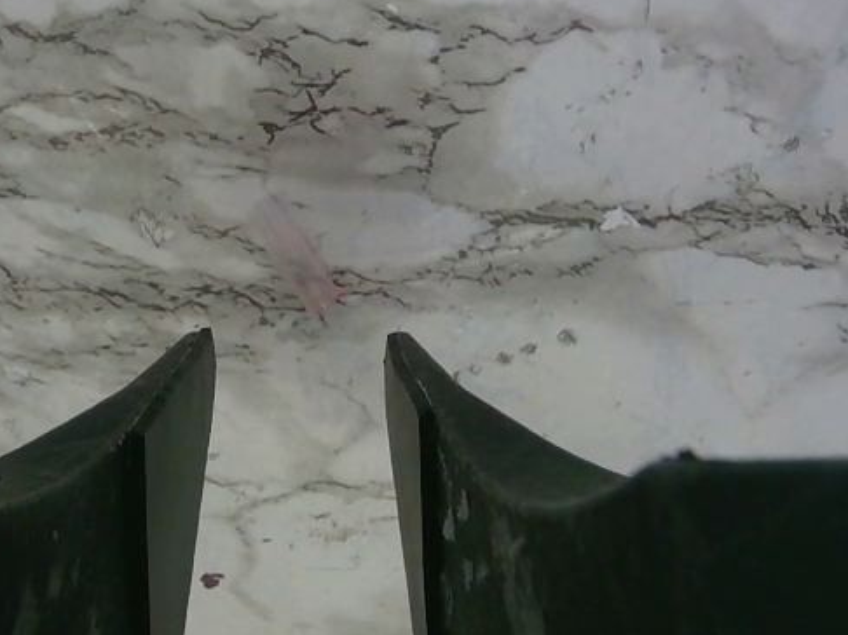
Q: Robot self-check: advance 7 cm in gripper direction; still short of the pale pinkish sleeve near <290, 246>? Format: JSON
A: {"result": false}
